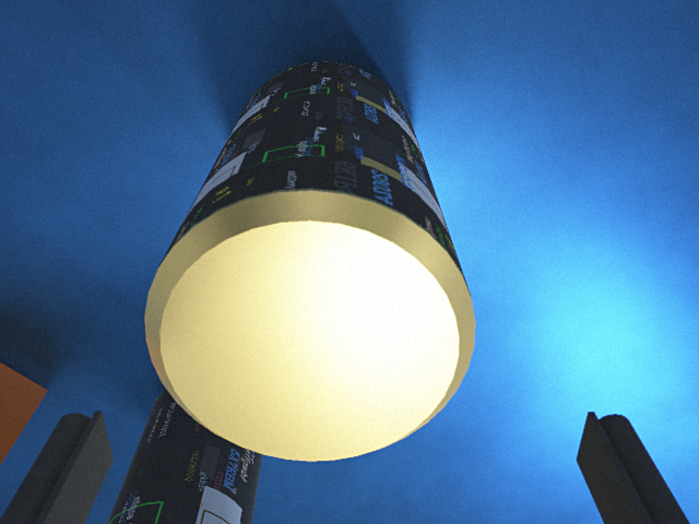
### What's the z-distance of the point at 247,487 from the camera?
238 mm

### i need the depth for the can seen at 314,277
110 mm

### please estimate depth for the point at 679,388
282 mm

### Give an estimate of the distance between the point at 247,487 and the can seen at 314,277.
158 mm

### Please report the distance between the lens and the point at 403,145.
153 mm

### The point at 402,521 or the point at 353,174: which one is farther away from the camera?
The point at 402,521

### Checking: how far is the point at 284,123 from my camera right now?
144 mm

